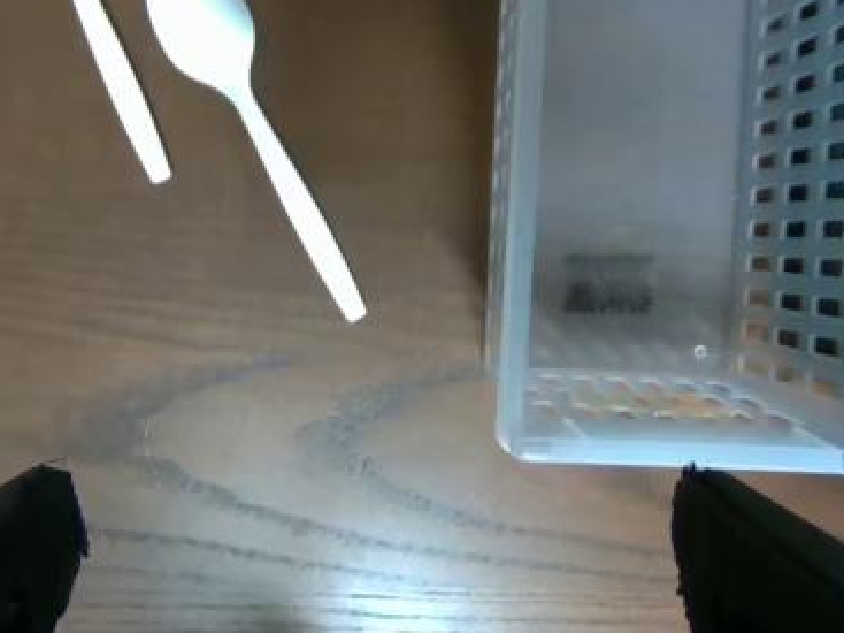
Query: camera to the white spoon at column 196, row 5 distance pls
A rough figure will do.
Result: About 30 centimeters from the camera.
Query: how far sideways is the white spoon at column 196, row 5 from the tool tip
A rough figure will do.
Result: My estimate is 7 centimeters to the left.
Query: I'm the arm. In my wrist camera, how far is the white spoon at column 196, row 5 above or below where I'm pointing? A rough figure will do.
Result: Estimate: 3 centimeters up.
